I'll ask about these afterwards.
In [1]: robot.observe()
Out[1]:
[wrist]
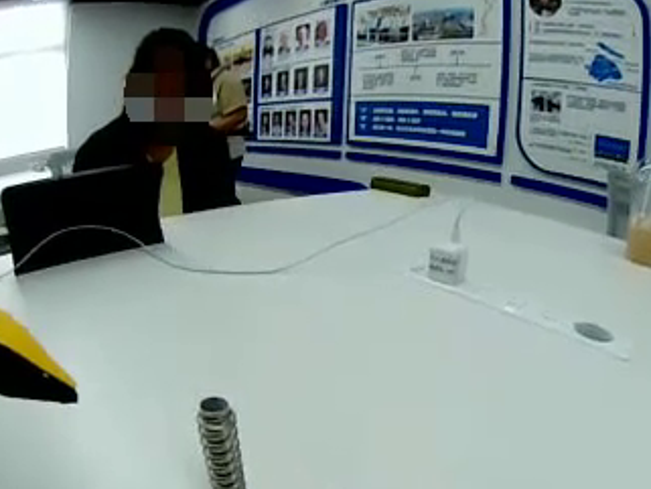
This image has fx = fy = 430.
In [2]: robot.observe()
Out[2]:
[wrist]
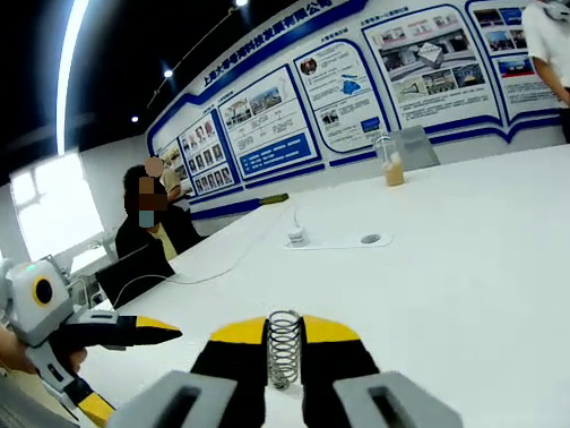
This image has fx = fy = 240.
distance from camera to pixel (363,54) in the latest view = 167.7cm
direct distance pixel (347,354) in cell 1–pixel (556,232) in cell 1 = 66.5cm
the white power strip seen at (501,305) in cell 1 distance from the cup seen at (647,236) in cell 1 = 41.5cm
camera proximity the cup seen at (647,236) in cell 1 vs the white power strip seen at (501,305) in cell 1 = the white power strip
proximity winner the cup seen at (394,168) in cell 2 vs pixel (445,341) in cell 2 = pixel (445,341) in cell 2
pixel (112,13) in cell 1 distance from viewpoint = 376.5cm
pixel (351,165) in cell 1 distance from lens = 303.8cm
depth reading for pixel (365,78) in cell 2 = 177.5cm
